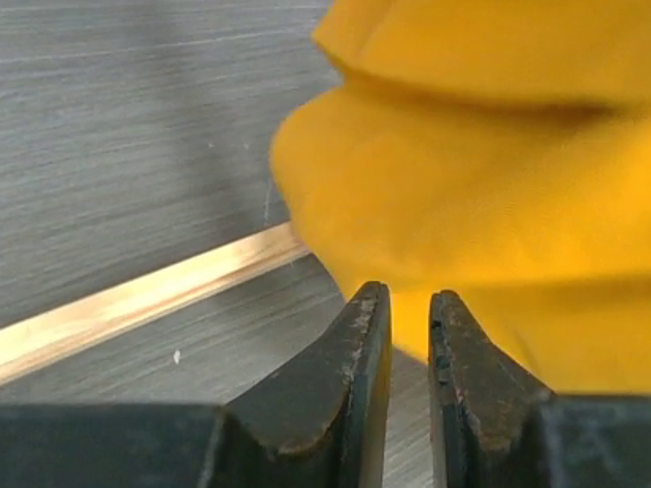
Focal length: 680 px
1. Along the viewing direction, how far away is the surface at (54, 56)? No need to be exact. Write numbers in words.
Three hundred sixty-five millimetres.
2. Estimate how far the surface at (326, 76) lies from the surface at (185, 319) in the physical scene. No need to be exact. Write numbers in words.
One hundred ninety-three millimetres.
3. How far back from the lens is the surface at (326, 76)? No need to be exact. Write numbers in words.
Four hundred forty-three millimetres.
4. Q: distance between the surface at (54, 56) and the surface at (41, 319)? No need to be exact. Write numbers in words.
One hundred forty-six millimetres.
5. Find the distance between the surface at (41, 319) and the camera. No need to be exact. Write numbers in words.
Two hundred ninety-seven millimetres.
